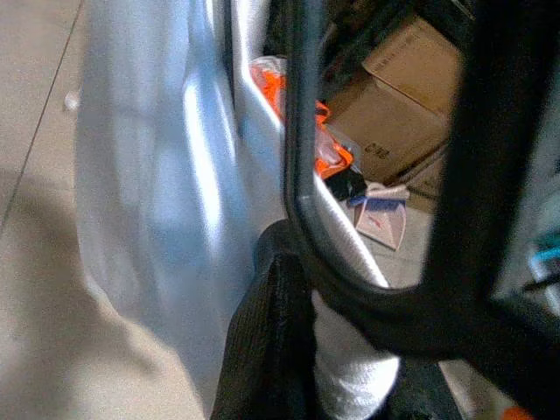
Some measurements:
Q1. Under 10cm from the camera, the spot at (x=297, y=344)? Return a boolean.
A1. True

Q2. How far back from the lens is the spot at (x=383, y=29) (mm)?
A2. That's 962mm.

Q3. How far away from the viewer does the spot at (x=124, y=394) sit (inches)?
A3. 27.7in or so.

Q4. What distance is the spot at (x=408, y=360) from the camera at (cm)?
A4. Estimated at 6.4cm.

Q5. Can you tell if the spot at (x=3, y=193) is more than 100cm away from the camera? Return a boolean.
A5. False

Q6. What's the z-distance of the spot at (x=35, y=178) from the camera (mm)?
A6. Around 798mm.

